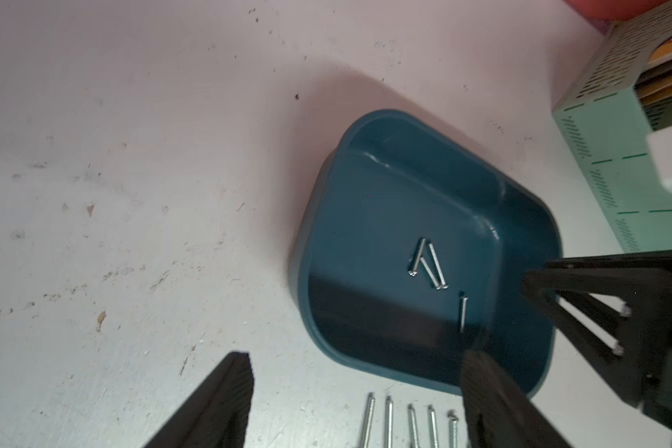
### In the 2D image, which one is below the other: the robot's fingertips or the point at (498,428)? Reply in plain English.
In the 2D image, the point at (498,428) is below the robot's fingertips.

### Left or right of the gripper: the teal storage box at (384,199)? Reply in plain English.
From what I can see, right.

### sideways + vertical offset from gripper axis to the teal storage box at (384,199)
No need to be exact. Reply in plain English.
The gripper should go 3 cm to the right and 6 cm down.

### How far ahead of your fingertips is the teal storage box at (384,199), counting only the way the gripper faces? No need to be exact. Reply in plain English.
Roughly 20 cm.

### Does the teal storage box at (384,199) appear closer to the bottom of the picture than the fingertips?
No.

